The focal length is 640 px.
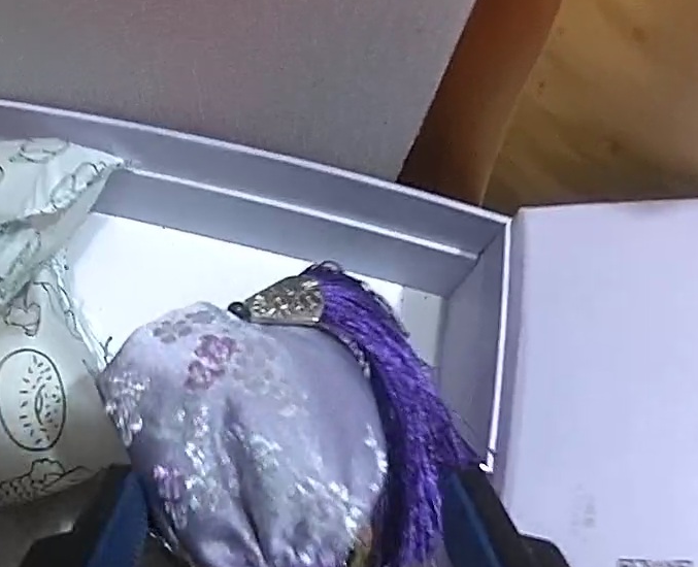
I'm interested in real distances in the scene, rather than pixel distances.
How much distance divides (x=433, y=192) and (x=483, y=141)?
0.103ft

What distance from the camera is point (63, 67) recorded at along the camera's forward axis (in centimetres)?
16.7

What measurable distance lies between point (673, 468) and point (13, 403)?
0.571ft

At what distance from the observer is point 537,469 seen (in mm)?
152

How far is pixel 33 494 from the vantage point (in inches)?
6.20

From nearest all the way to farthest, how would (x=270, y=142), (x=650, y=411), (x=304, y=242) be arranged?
(x=650, y=411), (x=270, y=142), (x=304, y=242)

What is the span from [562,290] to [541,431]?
0.04 meters

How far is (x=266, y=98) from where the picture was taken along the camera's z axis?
6.71 inches

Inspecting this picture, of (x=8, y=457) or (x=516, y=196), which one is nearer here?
(x=8, y=457)

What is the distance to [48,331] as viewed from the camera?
0.16m

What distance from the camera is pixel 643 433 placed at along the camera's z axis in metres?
0.14

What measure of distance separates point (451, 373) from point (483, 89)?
9.7cm

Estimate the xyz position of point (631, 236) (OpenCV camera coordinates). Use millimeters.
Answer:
(83, -14, 172)

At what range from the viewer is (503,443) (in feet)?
0.53

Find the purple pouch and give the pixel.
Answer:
[254,434]

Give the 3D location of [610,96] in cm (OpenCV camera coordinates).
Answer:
(7.4, -5.2, 16.1)

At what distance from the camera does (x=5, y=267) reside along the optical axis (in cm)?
14.3
